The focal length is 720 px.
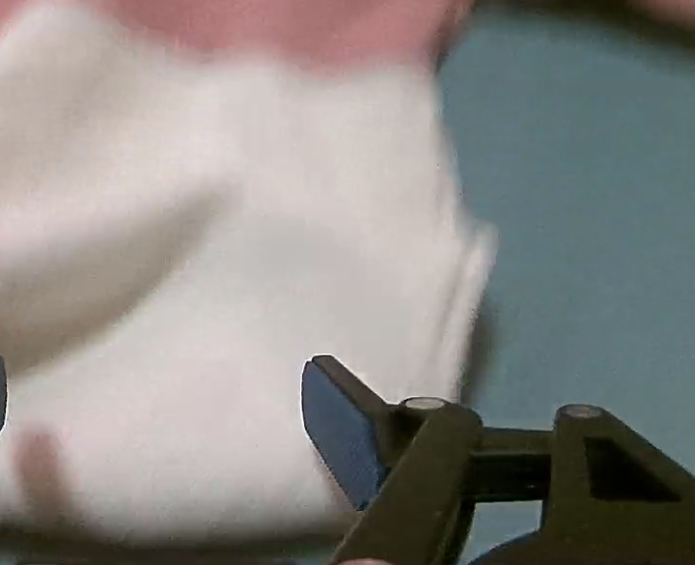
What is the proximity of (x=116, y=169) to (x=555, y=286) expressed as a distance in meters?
0.15

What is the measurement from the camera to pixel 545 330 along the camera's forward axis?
21.8cm

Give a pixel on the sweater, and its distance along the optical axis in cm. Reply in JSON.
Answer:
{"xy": [180, 138], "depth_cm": 23.3}

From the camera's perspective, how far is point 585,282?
0.743 feet

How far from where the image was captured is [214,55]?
0.826 ft

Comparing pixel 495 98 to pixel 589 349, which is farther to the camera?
pixel 495 98

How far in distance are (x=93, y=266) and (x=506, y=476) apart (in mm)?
135

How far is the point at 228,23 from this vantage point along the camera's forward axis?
0.26 metres

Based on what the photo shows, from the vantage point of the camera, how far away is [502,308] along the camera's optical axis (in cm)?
22.1

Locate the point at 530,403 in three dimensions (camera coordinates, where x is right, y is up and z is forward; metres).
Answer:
(0.055, -0.036, 0.208)

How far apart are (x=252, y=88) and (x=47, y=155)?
0.08m

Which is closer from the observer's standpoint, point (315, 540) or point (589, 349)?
point (315, 540)

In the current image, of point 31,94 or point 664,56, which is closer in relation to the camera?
point 31,94

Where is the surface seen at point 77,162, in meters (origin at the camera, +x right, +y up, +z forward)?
(-0.086, 0.038, 0.218)

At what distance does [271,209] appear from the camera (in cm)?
22.2

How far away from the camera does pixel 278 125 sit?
238mm

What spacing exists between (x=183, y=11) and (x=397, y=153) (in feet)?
0.35

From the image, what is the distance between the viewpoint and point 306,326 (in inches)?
7.86
